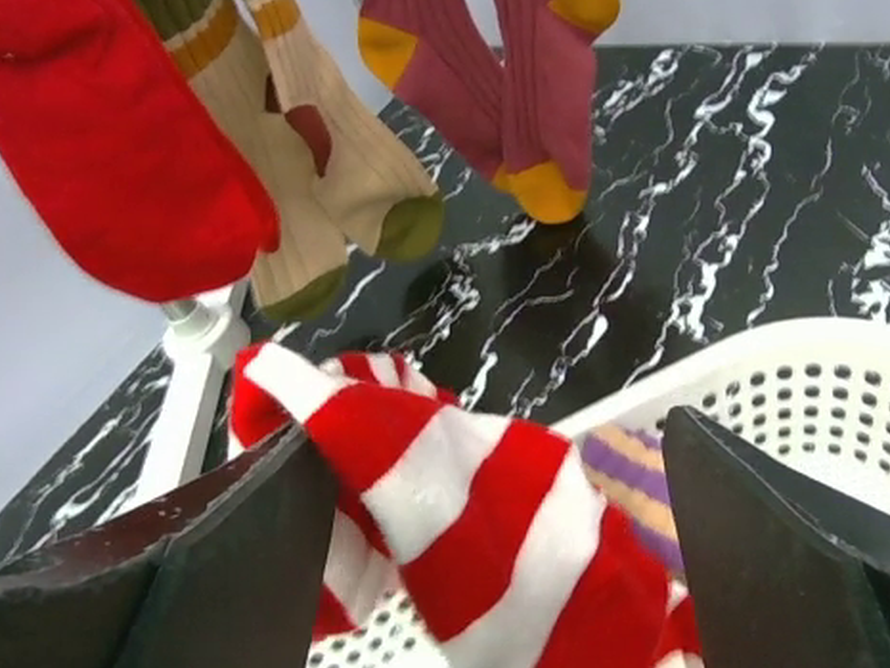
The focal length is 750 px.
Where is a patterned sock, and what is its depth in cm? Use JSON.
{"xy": [425, 50], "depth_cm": 48.6}
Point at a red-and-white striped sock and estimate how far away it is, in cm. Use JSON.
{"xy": [422, 510], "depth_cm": 13.5}
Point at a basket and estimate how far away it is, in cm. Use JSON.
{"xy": [864, 404], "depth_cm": 32.3}
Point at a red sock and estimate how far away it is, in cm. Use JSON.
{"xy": [119, 157], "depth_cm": 29.0}
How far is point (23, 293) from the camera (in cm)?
56.3
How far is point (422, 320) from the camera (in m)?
0.527
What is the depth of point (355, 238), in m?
0.489
